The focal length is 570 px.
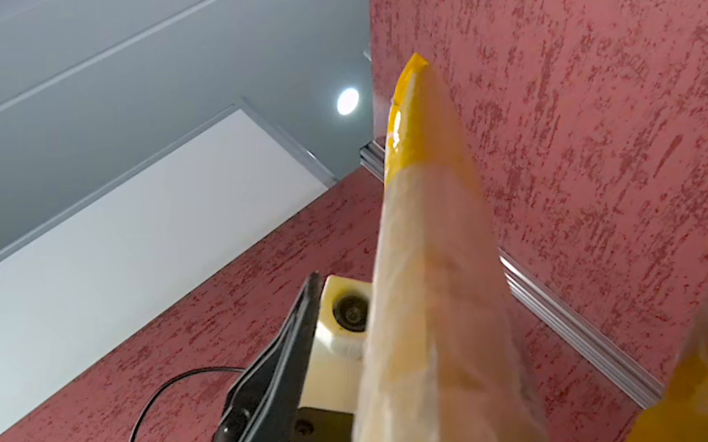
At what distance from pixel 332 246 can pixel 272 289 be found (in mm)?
121

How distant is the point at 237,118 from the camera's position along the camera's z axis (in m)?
1.180

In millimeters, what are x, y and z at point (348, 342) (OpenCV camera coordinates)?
(-2, 53, 262)

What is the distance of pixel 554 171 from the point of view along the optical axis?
2.420 ft

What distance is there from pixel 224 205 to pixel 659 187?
0.721 metres

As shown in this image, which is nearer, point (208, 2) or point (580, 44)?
point (580, 44)

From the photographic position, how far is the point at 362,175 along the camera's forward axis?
1.074 meters

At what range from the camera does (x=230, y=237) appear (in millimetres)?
1020

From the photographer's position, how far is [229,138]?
115.0 cm

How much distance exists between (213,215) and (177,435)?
1.214 feet

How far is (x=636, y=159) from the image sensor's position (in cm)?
62.1

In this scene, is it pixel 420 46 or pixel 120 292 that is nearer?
pixel 420 46

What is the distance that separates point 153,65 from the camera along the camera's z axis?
2.045m

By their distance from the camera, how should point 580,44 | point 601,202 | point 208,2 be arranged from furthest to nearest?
point 208,2
point 601,202
point 580,44

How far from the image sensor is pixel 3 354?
0.918 metres

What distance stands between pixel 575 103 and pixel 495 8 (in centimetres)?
13.8

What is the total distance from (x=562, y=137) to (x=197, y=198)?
0.652m

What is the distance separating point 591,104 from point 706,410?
1.791ft

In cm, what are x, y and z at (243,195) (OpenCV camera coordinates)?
(-18.8, -3.6, 107.0)

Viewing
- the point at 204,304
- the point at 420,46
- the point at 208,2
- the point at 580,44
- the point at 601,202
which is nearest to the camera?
the point at 580,44

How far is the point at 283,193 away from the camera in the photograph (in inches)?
42.11

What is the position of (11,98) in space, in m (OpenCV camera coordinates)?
(-0.930, -0.302, 1.804)

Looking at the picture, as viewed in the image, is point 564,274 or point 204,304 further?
point 204,304
